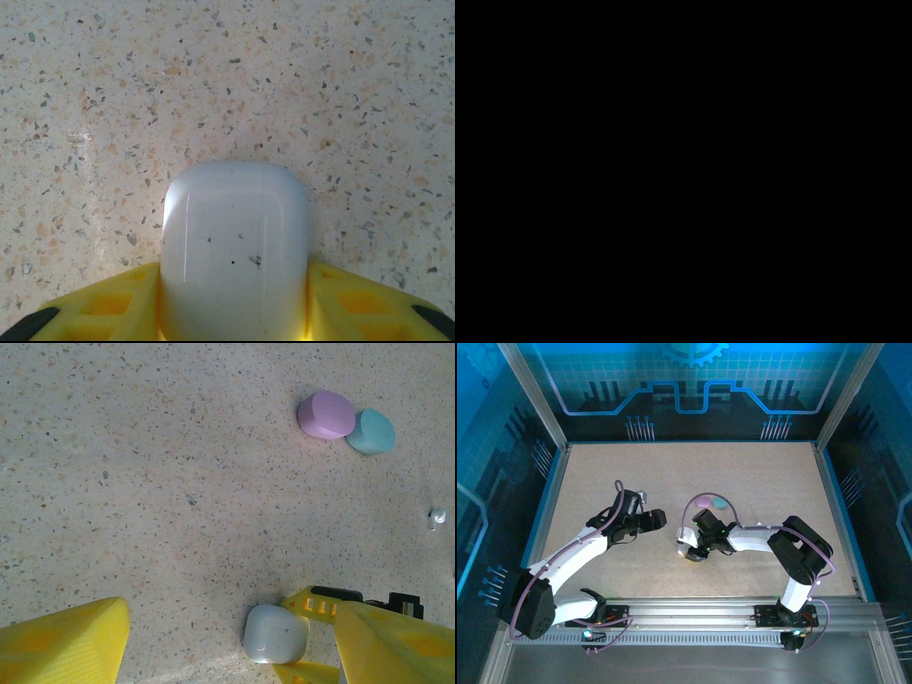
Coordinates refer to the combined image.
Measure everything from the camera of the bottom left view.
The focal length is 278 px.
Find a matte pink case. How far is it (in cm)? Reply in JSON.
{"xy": [326, 414], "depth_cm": 25.6}
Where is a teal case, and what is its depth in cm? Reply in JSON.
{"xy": [372, 431], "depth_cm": 28.7}
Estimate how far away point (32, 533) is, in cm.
16.5
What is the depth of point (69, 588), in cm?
17.2
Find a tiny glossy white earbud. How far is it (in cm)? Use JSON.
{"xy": [437, 516], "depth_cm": 36.3}
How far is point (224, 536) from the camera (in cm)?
22.5
